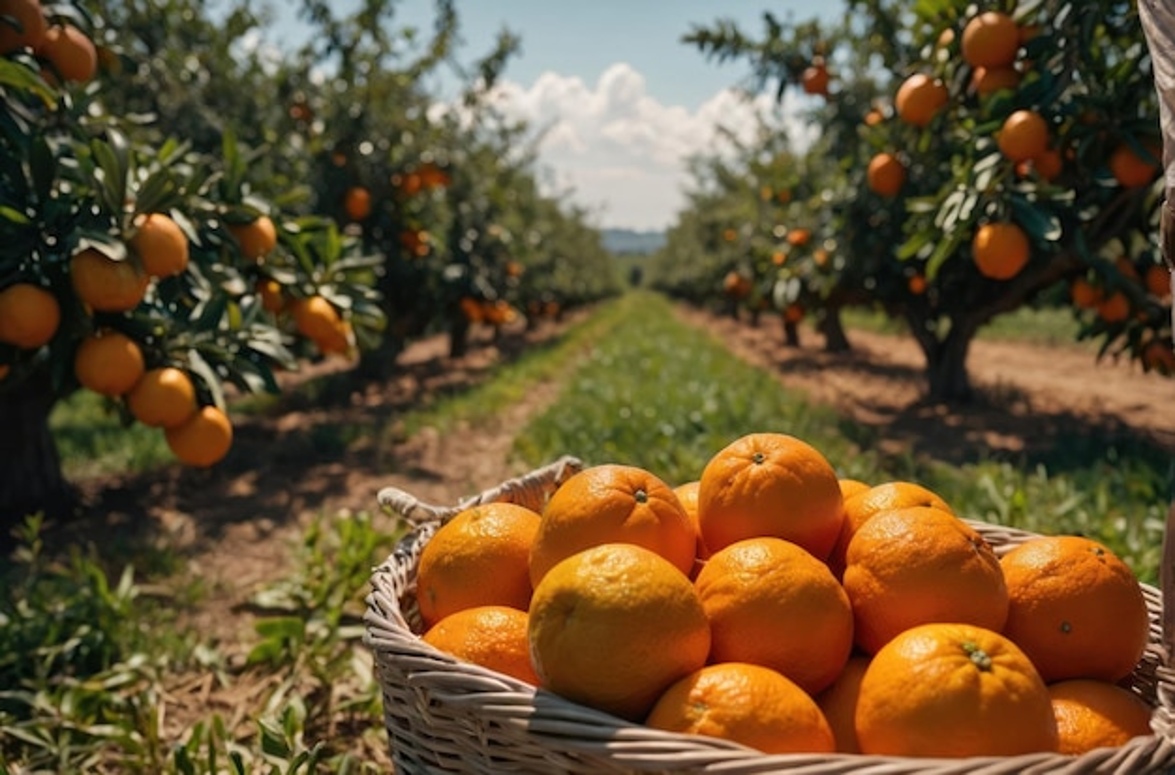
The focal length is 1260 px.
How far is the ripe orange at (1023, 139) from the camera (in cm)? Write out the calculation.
Endpoints: (1022, 109), (1022, 162)
Actual span ≈ 4.7 cm
Span in the image = 162 − 109 = 53 px
Depth = focal length × actual span / span in the image = 1260 × 4.7 / 53 = 111.7 cm
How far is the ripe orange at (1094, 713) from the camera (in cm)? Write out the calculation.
Endpoints: (1054, 715), (1150, 715)
Actual span ≈ 4.4 cm
Span in the image = 1150 − 1054 = 96 px
Depth = focal length × actual span / span in the image = 1260 × 4.4 / 96 = 57.8 cm
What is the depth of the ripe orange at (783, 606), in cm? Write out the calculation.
Endpoints: (704, 610), (851, 610)
Actual span ≈ 7.0 cm
Span in the image = 851 − 704 = 147 px
Depth = focal length × actual span / span in the image = 1260 × 7.0 / 147 = 60.0 cm
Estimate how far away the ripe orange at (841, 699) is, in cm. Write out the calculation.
Endpoints: (852, 657), (843, 753)
Actual span ≈ 4.5 cm
Span in the image = √((852 − 843)² + (753 − 657)²) = 96 px
Depth = focal length × actual span / span in the image = 1260 × 4.5 / 96 = 59.1 cm
